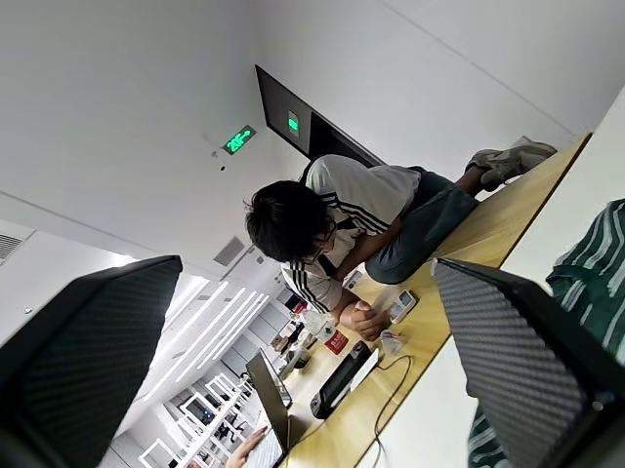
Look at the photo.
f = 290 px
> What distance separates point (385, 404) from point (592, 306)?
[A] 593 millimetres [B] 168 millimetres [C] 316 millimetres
C
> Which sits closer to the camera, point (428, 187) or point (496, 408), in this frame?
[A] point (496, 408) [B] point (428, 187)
A
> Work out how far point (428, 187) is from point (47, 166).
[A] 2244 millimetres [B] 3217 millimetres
A
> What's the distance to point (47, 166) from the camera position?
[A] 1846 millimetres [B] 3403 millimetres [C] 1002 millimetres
A
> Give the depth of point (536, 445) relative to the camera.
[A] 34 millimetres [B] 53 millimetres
B
